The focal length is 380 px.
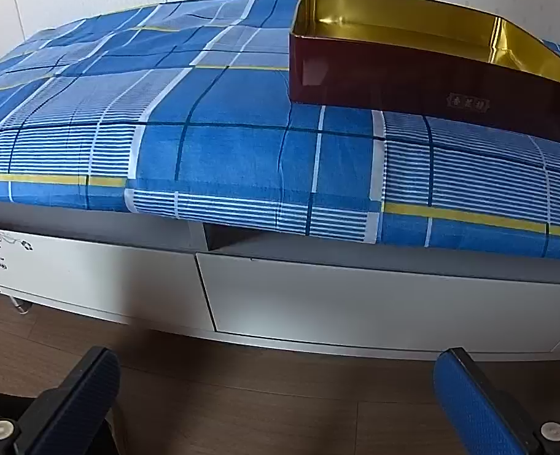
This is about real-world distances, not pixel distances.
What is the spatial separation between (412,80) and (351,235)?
0.396 ft

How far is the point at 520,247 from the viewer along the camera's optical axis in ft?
0.740

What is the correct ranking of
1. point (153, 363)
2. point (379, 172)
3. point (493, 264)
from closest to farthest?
point (379, 172) → point (493, 264) → point (153, 363)

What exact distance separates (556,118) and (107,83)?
0.401m

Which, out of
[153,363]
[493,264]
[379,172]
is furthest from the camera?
[153,363]

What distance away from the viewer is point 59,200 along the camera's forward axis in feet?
0.890

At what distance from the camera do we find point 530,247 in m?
0.224

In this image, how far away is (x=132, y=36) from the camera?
434mm

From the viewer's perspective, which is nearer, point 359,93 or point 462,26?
point 359,93

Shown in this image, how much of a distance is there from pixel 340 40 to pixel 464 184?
129 millimetres

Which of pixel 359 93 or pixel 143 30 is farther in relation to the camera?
pixel 143 30

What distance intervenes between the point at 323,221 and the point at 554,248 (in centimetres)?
17.2

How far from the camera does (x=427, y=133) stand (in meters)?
0.245

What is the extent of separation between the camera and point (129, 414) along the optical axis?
0.501 metres

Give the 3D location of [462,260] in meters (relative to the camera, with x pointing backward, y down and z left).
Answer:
(-0.356, 0.033, -0.187)

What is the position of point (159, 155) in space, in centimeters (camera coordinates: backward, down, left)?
(-25.6, -5.2, 8.5)

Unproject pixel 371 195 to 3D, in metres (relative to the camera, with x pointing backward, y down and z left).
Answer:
(-0.239, -0.021, -0.059)

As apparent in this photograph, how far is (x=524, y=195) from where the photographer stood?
0.739 feet

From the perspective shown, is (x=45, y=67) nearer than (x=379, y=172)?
No

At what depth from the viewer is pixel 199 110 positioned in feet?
0.866

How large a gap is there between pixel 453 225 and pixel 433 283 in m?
0.143

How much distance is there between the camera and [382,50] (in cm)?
23.4

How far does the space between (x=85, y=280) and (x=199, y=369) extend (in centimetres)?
23.2
